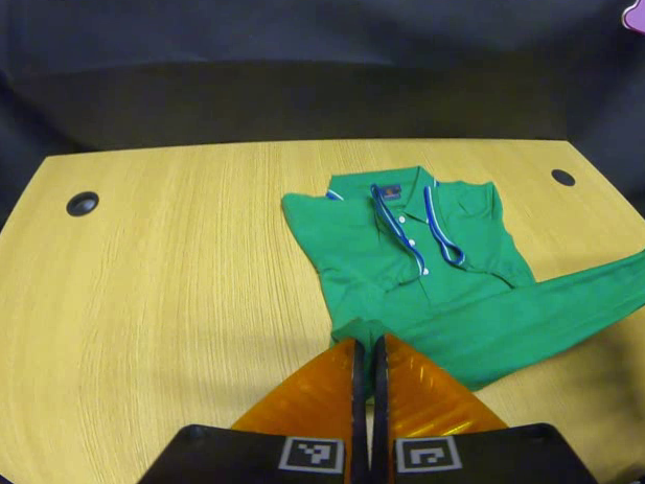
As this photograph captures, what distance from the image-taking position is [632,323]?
25.1 centimetres

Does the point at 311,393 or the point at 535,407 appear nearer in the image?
the point at 311,393

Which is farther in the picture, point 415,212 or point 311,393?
point 415,212

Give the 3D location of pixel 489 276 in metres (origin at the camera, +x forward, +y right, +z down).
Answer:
(0.297, 0.162, 0.042)

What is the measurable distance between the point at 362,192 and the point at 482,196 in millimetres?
145

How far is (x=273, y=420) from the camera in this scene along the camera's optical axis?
0.293 feet

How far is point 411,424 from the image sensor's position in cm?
8.3

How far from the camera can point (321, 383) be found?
0.365 ft

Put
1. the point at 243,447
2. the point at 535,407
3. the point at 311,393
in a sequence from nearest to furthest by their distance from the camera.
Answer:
the point at 243,447, the point at 311,393, the point at 535,407

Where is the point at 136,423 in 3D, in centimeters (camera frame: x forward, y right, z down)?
(20.1, -15.7, 16.8)

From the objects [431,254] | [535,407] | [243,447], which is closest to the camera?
[243,447]

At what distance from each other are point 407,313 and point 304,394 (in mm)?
191

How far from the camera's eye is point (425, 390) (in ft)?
0.33

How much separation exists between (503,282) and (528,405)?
13.9 centimetres

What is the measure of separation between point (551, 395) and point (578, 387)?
36 millimetres

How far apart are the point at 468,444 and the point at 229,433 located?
0.06m

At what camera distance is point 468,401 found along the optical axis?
9.0cm

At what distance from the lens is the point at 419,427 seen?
8.1cm

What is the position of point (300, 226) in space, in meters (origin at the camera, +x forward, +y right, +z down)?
(0.324, -0.022, -0.017)

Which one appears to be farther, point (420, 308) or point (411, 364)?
point (420, 308)

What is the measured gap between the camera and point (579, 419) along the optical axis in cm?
19.5

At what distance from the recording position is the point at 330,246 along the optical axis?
1.033ft

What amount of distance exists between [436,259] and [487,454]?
26.5cm
